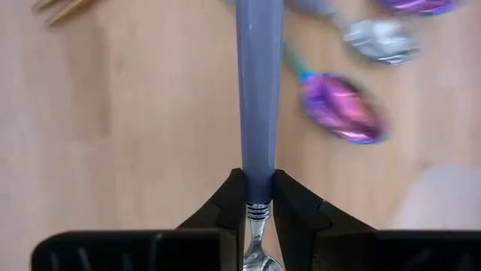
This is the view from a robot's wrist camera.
Width across the silver bowl, please.
A) 0.017 meters
B) 0.037 meters
C) 0.079 meters
D) 0.008 meters
B) 0.037 meters
What's the distance from my viewpoint to the lilac-handled spoon?
A) 0.037 meters
B) 0.056 meters
C) 0.085 meters
D) 0.129 meters
C) 0.085 meters
